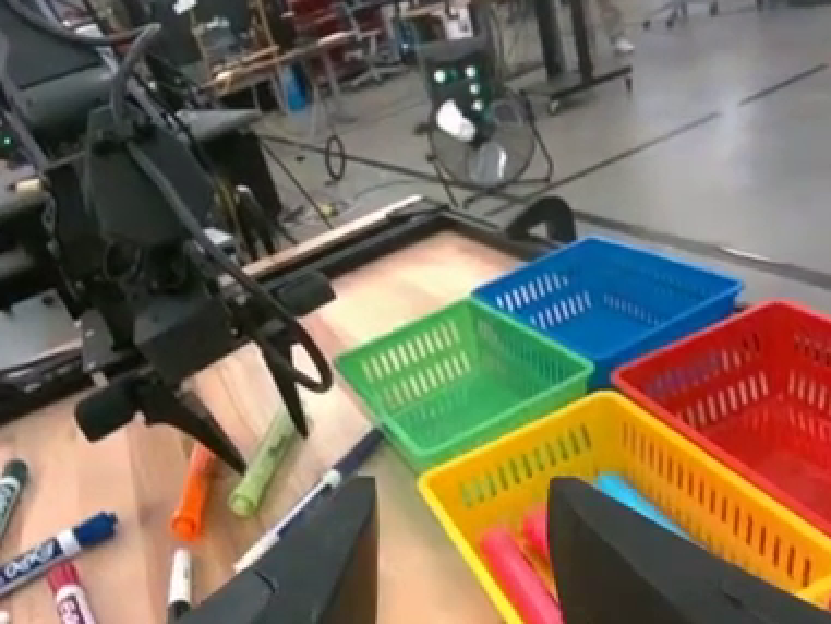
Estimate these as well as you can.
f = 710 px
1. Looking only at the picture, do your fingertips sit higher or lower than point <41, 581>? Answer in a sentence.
In the picture, the fingertips appear higher than point <41, 581>.
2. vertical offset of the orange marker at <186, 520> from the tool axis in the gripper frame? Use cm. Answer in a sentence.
The gripper's vertical error to the orange marker at <186, 520>, expressed in its own frame, is 19.2cm down.
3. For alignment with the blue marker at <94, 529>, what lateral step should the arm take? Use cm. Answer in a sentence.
Measured sideways from the fingers, the position of the blue marker at <94, 529> is 21.5cm left.
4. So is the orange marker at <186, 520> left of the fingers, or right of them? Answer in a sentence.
Horizontally, the orange marker at <186, 520> is offset from the gripper to the left.
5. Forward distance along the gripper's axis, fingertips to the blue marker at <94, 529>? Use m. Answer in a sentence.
Measured along the approach axis, the fingertips are short of the blue marker at <94, 529> by 0.317m.
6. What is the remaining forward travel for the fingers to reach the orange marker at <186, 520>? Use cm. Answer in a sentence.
Ignoring sideways offset, the orange marker at <186, 520> is ahead of the fingertips along the gripper's pointing direction by 30.2cm.
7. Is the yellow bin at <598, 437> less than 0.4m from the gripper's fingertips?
Yes.
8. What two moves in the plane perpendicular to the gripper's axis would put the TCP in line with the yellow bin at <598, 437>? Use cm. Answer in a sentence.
To center the yellow bin at <598, 437> on the tool axis, the gripper moves 9.5cm right and 10.1cm down.
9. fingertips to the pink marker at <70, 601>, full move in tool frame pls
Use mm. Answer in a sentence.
The hand-frame displacement from the fingertips to the pink marker at <70, 601> is 201mm left, 212mm down and 245mm forward.
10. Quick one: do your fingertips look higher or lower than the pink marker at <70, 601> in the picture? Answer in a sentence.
The fingertips are higher in the picture.
